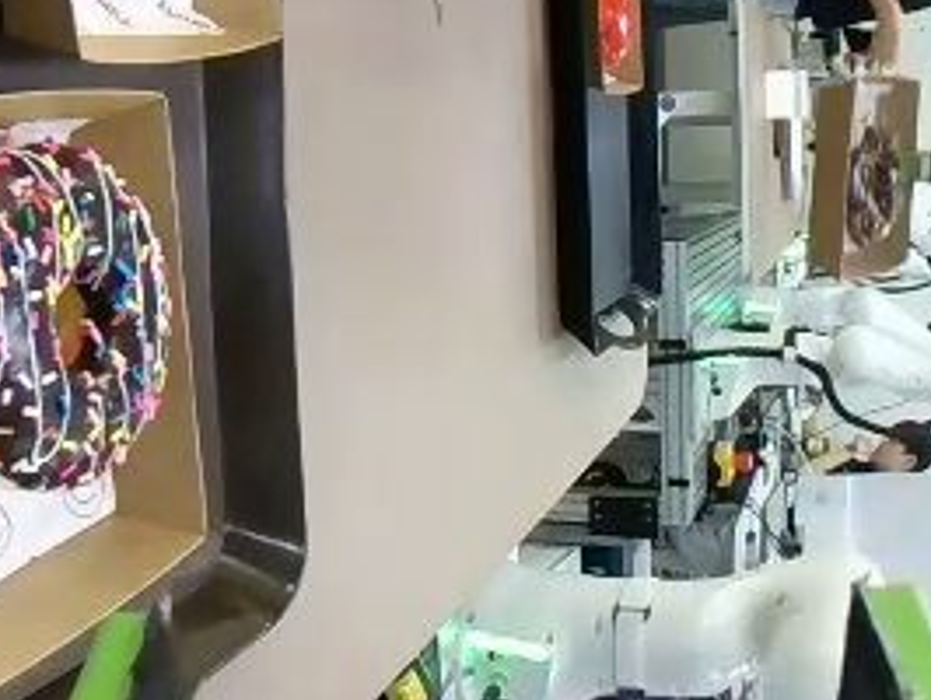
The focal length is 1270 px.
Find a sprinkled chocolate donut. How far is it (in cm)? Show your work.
Location: (29, 225)
Edges: (33, 145), (33, 488)
Size in the image = 488 − 145 = 343 px
Real size ≈ 8.9 cm
Distance = focal length × real size / size in the image = 1270 × 8.9 / 343 = 33.0 cm
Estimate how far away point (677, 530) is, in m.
2.701
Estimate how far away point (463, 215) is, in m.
0.746
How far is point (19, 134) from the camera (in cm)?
33.6
